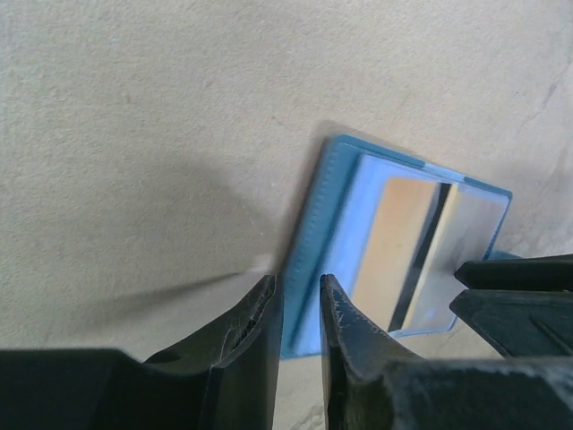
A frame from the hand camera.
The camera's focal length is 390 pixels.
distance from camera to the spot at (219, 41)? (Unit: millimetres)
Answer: 122 millimetres.
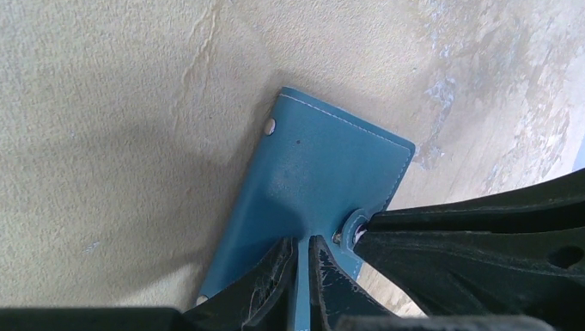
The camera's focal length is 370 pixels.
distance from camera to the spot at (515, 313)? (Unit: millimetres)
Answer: 120 millimetres.
